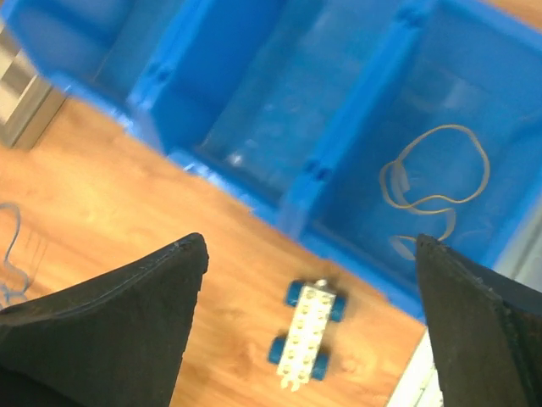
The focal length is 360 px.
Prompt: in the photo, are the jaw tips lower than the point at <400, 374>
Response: nope

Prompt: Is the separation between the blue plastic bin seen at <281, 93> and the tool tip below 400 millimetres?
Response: yep

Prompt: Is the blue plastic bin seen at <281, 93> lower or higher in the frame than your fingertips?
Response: higher

